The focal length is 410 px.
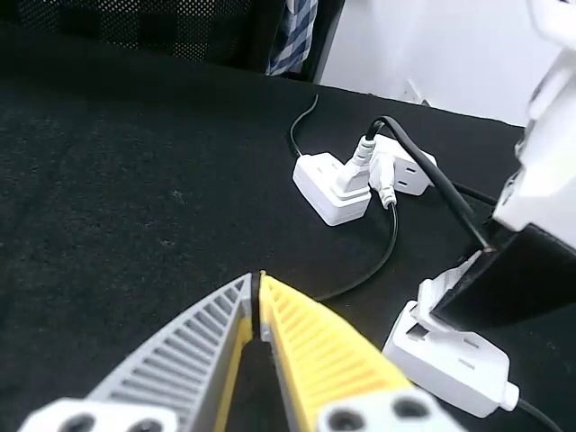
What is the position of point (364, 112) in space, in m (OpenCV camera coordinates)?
(0.078, -0.091, 0.375)

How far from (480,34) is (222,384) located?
1.397 metres

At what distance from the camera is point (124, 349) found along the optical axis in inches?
6.52

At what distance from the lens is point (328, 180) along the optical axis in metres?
0.247

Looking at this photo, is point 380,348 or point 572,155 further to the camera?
point 380,348

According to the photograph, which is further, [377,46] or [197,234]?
[377,46]

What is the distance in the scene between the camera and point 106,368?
0.160 m

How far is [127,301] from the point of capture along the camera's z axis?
0.181 metres

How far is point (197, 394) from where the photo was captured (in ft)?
0.263

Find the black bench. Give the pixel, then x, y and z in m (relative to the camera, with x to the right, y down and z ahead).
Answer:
[136, 180], at (-0.083, -0.018, 0.239)

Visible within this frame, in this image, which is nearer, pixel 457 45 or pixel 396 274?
pixel 396 274

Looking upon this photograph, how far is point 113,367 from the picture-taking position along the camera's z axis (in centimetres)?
16.0

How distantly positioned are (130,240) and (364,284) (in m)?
0.125

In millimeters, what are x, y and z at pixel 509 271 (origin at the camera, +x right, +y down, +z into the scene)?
(70, 18, 124)

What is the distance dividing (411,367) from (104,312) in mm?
133

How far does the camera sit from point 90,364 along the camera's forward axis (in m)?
0.159

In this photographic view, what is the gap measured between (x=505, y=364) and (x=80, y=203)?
21.7 centimetres

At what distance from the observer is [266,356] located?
0.179m
